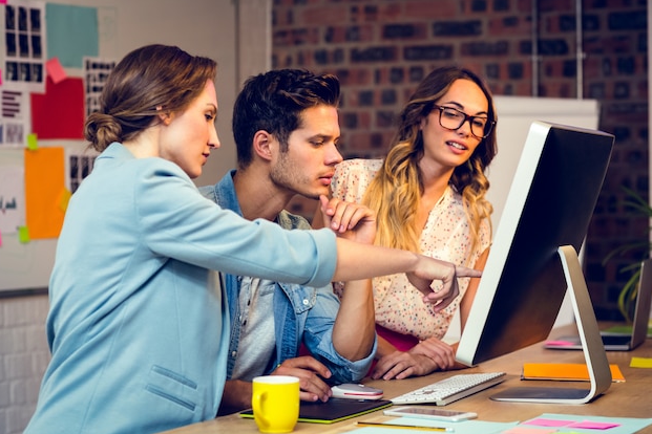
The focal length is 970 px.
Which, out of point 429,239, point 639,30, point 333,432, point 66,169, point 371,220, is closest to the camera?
point 333,432

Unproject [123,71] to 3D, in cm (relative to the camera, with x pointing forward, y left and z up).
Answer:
(175, 37, 26)

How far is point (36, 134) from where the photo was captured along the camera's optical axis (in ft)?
11.6

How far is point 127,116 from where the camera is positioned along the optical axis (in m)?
1.74

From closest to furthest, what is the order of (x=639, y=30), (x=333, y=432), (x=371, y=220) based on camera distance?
(x=333, y=432) → (x=371, y=220) → (x=639, y=30)

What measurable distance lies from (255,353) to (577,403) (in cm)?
69

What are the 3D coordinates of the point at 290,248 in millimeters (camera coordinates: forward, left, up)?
(1637, 60, -54)

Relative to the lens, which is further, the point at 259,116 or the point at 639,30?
the point at 639,30

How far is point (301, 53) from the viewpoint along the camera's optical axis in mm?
5094

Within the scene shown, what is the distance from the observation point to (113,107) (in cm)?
177

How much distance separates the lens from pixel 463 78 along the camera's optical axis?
281cm

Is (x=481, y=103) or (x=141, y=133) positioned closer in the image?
(x=141, y=133)

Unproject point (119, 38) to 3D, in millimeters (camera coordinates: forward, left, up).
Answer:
(3930, 836, 724)

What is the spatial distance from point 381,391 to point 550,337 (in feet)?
3.79

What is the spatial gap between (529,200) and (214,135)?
1.96ft

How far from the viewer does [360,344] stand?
2.05m

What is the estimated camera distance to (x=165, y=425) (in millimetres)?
1644

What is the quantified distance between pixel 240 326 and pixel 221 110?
8.46 feet

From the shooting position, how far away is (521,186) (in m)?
1.65

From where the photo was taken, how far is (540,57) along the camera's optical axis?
4677 millimetres

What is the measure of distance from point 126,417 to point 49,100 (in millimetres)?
2249

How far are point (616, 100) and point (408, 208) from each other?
2239mm

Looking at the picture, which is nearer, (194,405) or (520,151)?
(194,405)
